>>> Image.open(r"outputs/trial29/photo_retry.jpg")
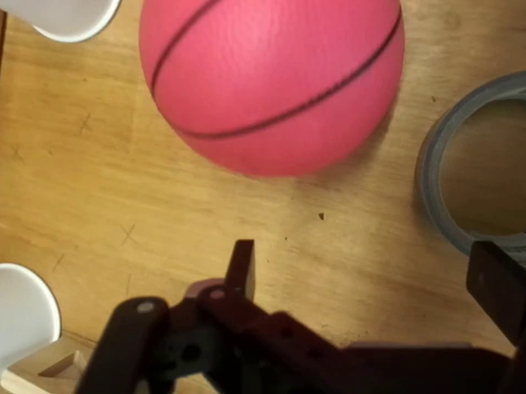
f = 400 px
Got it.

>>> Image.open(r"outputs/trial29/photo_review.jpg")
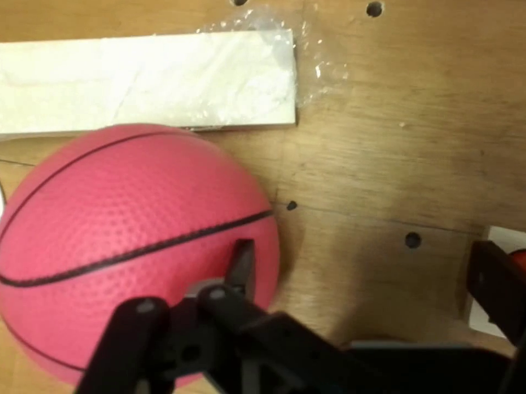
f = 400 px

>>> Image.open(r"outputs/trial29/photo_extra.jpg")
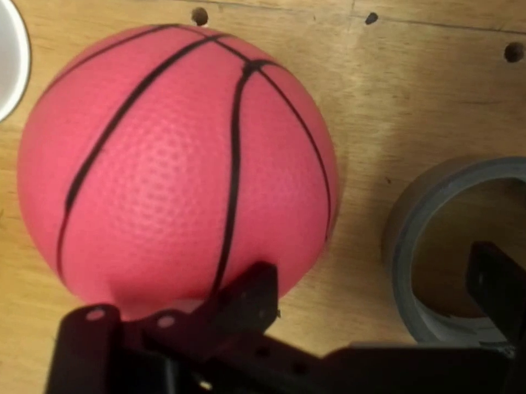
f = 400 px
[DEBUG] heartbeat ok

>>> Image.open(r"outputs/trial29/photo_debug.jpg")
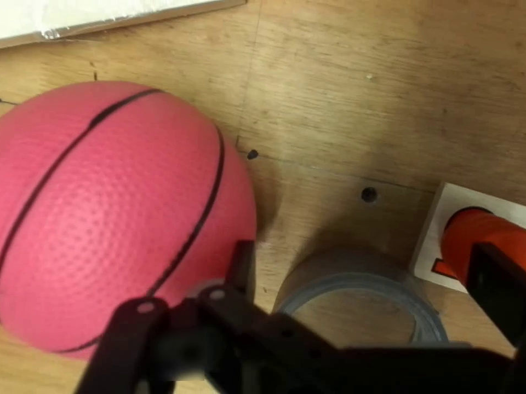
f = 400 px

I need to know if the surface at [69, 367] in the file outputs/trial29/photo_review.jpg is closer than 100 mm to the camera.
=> nope
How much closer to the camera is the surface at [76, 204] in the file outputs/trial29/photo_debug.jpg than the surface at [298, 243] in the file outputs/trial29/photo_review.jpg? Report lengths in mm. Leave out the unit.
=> 90
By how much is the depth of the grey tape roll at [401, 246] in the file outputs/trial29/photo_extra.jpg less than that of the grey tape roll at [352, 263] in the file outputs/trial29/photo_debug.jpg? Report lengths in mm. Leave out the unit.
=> 40
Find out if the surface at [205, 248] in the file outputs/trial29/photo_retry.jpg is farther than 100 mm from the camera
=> yep
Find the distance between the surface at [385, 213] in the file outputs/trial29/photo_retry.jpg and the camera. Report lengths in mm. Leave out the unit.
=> 238
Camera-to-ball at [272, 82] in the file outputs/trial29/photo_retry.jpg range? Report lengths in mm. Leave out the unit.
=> 143
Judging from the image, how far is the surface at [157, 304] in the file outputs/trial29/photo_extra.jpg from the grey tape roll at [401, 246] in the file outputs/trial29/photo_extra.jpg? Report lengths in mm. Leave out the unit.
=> 94
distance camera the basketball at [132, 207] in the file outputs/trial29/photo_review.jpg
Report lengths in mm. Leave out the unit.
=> 147
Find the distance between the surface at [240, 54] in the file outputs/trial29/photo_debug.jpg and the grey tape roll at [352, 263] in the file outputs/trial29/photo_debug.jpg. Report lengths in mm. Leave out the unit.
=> 128
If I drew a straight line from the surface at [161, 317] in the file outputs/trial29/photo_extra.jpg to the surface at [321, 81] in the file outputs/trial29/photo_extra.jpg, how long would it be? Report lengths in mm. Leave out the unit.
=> 147
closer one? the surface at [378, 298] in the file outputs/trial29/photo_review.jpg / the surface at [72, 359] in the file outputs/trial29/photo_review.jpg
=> surface at [72, 359] in the file outputs/trial29/photo_review.jpg
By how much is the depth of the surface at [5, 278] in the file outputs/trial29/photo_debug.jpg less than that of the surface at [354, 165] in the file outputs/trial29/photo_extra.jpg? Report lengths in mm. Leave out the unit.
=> 64
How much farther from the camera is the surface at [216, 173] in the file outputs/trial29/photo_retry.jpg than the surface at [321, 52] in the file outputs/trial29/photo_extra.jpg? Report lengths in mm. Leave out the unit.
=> 65
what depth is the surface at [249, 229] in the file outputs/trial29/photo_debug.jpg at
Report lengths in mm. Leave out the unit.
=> 178
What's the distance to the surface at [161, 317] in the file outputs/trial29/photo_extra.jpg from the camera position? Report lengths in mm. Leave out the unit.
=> 105
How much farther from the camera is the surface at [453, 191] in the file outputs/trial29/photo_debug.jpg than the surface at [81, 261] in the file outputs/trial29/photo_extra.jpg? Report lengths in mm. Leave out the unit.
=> 72
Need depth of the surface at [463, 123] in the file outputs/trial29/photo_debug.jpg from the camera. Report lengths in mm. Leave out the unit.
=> 208
